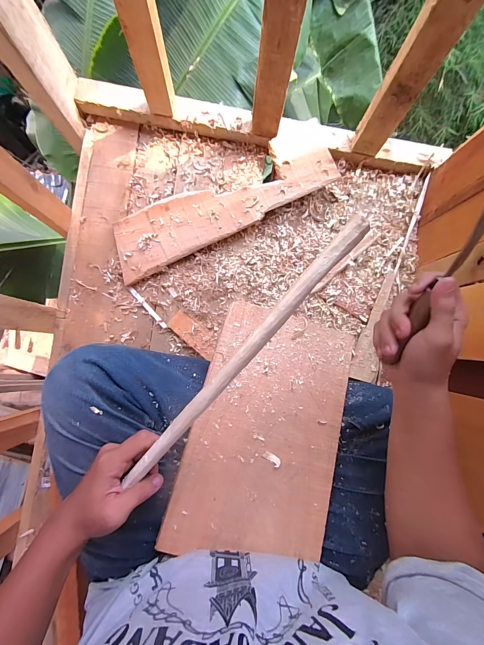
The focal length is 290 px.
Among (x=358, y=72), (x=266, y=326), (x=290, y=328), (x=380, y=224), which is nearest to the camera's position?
(x=266, y=326)

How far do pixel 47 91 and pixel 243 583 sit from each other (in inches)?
29.58

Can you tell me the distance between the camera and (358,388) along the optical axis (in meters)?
0.459

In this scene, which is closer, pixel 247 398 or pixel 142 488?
pixel 142 488

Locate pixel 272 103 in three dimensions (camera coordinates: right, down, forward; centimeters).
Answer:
(5.3, -36.9, 49.9)

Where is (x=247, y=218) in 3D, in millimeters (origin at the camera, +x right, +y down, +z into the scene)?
(12, -201, 571)

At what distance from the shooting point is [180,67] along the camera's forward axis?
110.4cm

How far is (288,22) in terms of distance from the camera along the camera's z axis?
38.1 cm

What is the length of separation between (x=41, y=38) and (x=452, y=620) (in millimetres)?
868

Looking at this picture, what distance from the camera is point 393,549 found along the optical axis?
1.084ft

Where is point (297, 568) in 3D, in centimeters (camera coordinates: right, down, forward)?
(6.5, 28.8, 33.3)

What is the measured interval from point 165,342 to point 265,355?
25.6 centimetres

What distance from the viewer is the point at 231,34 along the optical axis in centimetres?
102.5

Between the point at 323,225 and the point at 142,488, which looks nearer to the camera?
the point at 142,488

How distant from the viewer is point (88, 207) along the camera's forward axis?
0.590 meters

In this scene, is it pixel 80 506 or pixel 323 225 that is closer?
pixel 80 506

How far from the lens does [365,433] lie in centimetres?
40.6

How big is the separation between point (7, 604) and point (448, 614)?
38.4cm

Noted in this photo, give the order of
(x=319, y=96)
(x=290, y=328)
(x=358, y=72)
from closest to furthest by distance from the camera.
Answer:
(x=290, y=328) → (x=358, y=72) → (x=319, y=96)

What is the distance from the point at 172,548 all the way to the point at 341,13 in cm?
169.9

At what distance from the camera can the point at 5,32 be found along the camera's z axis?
410 mm

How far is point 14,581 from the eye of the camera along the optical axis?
10.79 inches

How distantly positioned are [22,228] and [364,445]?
1184 mm
